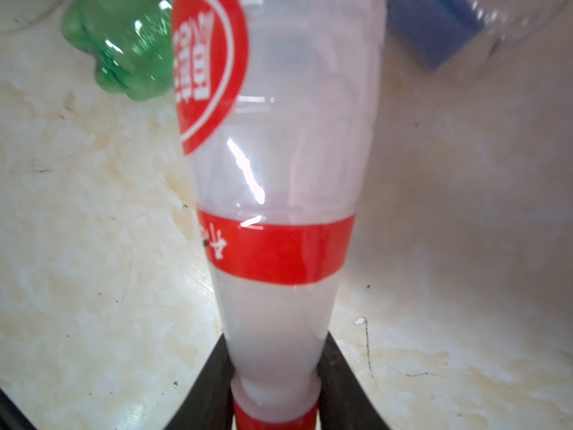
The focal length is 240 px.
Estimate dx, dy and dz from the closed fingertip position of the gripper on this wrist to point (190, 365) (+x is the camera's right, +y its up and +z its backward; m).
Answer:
(-0.066, -0.059, -0.085)

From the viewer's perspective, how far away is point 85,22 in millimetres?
142

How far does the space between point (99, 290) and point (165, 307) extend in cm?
6.3

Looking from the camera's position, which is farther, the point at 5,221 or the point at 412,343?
the point at 5,221

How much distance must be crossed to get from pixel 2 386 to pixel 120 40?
0.996 feet

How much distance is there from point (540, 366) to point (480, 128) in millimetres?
129

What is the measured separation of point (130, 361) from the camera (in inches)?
7.50

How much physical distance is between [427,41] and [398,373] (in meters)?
0.185

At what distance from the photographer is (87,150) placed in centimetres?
19.4

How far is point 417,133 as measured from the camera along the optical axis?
0.152 meters

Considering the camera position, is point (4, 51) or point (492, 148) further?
point (4, 51)

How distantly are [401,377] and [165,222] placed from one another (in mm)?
189

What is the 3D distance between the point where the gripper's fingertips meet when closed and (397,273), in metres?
0.097

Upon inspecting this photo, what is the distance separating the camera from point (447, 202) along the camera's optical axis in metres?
0.151

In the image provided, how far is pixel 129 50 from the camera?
5.52 inches

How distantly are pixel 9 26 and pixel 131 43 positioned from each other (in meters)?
0.186

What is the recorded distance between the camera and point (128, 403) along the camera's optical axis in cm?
19.1

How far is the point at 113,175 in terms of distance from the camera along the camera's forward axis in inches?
7.49

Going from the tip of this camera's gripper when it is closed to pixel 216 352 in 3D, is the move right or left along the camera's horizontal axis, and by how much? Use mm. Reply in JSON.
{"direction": "left", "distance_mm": 17}

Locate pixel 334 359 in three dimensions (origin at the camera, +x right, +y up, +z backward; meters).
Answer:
(0.014, -0.041, -0.077)

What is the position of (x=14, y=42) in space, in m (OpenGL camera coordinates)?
(-0.257, 0.152, -0.207)

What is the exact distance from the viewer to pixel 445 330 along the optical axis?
15.2cm

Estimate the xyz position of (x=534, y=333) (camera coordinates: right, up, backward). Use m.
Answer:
(0.138, -0.061, -0.145)

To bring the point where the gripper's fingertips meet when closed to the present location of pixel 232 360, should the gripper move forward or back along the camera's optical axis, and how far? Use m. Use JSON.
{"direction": "back", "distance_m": 0.022}
